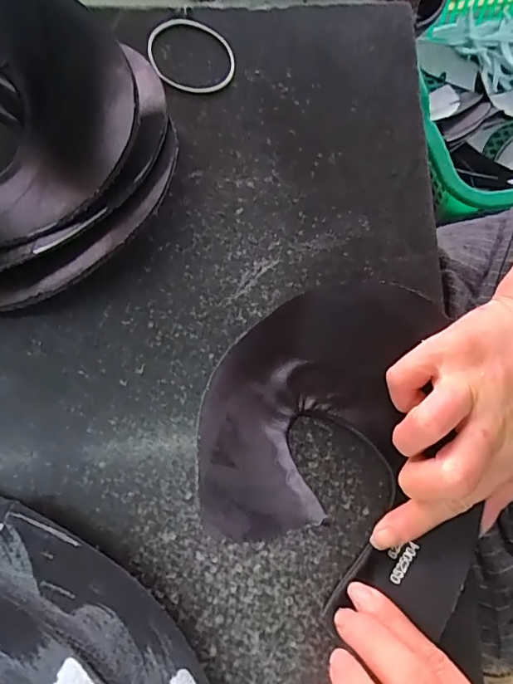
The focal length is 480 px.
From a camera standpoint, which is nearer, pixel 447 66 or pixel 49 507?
pixel 49 507

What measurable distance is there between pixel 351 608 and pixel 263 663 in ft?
0.17

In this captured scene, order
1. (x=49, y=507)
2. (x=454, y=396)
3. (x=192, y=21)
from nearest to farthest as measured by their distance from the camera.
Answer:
(x=454, y=396) < (x=49, y=507) < (x=192, y=21)

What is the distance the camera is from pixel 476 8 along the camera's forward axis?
694 mm

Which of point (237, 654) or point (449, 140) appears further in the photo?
point (449, 140)

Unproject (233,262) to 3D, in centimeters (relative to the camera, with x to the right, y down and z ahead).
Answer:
(-1.3, -4.5, 27.5)

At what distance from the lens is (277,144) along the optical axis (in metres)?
0.29

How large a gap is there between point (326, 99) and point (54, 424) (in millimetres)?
250

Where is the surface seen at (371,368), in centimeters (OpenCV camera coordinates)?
(6.0, 1.4, 25.1)

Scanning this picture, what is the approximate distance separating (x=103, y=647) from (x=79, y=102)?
27.0 cm

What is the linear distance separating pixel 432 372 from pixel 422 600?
109 mm

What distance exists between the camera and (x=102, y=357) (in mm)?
263

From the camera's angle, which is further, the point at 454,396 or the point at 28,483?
the point at 28,483

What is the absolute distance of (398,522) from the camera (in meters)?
0.23

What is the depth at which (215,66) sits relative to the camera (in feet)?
0.99

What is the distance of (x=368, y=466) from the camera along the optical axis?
25.3 centimetres

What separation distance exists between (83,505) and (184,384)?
0.262 feet

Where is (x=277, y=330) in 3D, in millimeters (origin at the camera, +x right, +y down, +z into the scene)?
(11, -6, 244)

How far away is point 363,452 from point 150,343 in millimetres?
129

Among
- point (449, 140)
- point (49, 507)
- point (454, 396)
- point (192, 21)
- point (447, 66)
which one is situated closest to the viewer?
point (454, 396)

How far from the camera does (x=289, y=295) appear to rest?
27.2 centimetres

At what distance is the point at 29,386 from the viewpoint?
0.26 meters

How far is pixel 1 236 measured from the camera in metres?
0.26
